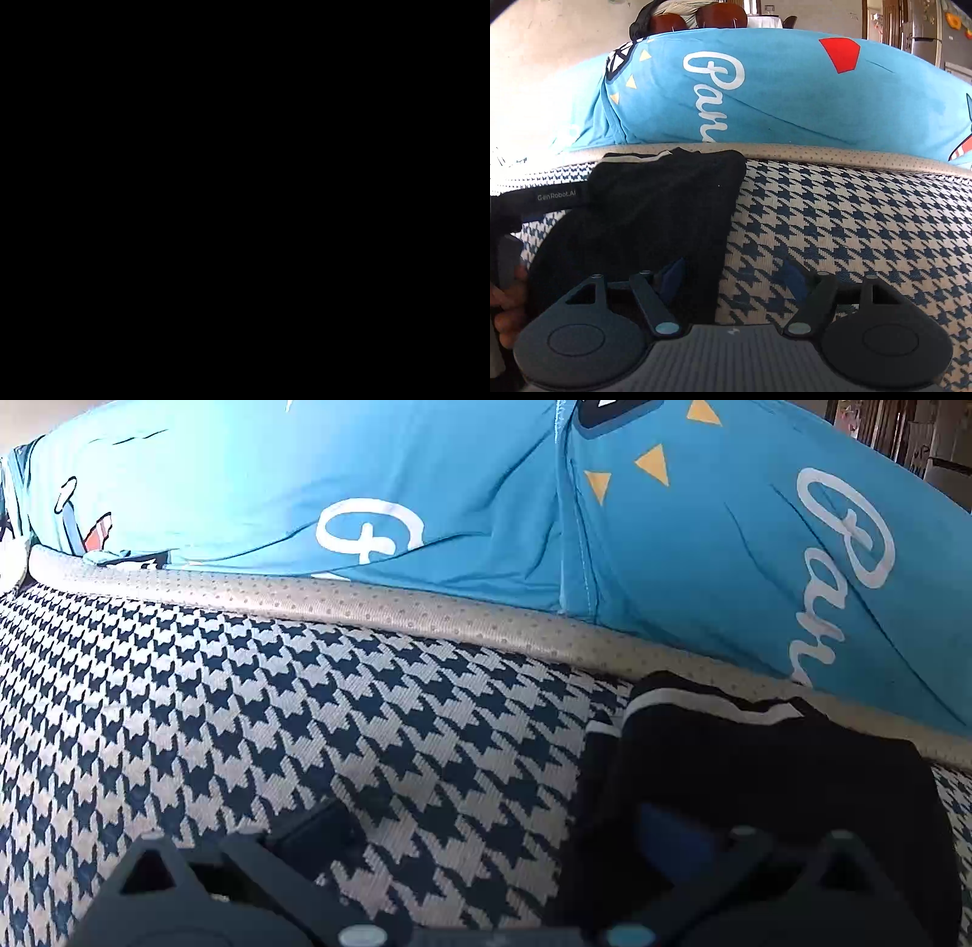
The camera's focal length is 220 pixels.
larger camera distance the folded black garment at (647, 217) or point (799, 192) ... Point (799, 192).
greater camera distance (the houndstooth cushion at (852, 229), point (755, 306)) ... The houndstooth cushion at (852, 229).
depth of point (692, 224) ... 171 mm.
point (903, 319) camera distance ... 48 mm.
point (664, 37) camera range ... 246 mm.
real distance point (692, 224) to the folded black garment at (647, 217) ... 39 mm.
